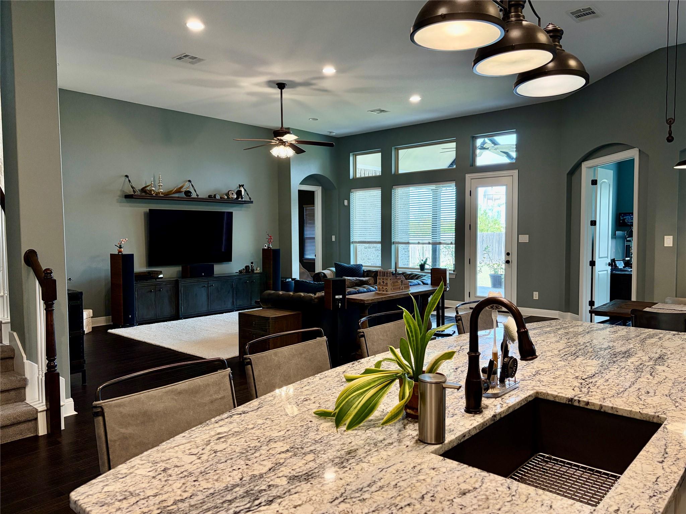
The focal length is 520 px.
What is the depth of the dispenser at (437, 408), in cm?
141.5
